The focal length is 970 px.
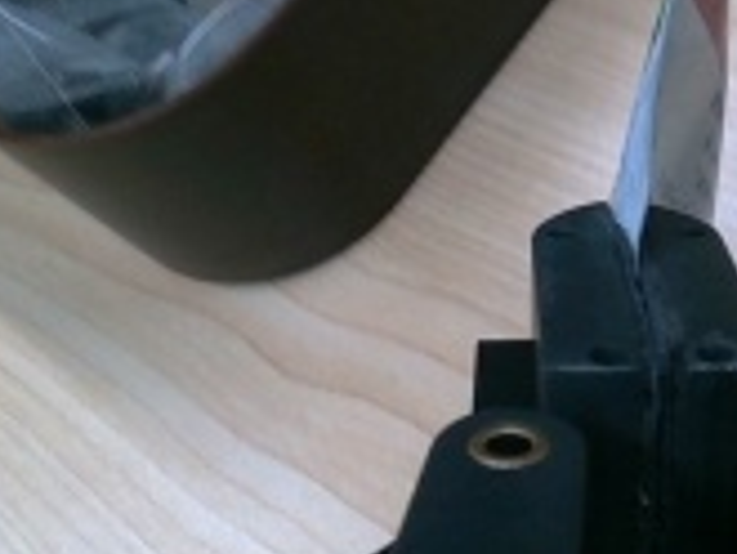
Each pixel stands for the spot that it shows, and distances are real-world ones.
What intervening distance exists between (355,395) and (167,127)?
67mm

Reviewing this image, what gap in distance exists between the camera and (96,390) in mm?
231

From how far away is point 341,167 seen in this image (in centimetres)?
20.1

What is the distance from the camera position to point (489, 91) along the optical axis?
0.22 m

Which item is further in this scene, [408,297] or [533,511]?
[408,297]

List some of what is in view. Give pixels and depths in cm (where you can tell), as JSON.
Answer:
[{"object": "box", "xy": [332, 127], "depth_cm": 19.2}, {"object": "thin tea sachet", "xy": [685, 33]}]

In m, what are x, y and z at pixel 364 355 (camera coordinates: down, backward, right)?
(0.016, -0.208, 0.000)

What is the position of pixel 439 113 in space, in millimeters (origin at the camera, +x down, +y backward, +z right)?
(-36, -215, 16)

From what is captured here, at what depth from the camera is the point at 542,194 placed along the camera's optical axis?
207mm

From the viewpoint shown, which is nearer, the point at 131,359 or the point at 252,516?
the point at 252,516

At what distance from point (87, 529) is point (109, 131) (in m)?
0.09

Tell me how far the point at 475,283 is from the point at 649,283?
112mm

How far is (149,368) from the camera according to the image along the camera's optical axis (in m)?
0.23

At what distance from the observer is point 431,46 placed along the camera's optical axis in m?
0.20

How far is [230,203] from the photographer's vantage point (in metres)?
0.19

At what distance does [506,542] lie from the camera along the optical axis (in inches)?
2.43

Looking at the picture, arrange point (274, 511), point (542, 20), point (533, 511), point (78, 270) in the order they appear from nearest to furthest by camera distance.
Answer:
point (533, 511)
point (274, 511)
point (542, 20)
point (78, 270)

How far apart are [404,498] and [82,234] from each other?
0.364 ft
